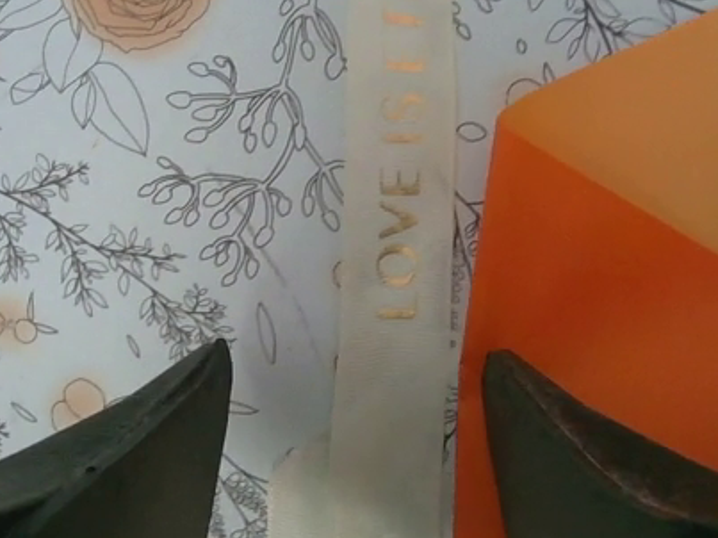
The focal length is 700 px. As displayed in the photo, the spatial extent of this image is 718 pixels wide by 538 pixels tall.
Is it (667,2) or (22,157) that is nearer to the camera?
(667,2)

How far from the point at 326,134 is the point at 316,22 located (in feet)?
0.09

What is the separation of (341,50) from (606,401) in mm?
97

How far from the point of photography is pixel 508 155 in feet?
0.50

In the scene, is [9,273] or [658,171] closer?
[658,171]

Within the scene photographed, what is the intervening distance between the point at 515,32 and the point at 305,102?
0.162 ft

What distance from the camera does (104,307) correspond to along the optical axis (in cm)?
16.7

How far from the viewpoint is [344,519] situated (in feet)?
0.51

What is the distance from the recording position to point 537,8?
0.15 meters

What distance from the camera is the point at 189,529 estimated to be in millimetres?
116

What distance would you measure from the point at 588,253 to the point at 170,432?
0.306ft

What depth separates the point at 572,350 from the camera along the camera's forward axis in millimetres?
149

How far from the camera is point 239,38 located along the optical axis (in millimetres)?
165

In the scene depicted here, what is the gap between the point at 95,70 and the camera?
171 mm

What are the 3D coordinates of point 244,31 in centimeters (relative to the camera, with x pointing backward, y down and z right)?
(-16.5, -5.6, -2.7)

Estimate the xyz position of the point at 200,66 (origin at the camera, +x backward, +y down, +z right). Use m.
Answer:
(-0.166, -0.048, -0.038)

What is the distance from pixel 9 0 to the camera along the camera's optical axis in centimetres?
17.5

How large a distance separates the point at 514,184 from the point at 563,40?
0.03 meters

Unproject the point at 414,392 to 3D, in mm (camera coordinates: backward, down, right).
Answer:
(-154, 27, 12)

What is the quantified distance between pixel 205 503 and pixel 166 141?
85 millimetres

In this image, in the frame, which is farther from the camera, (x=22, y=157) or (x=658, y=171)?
(x=22, y=157)
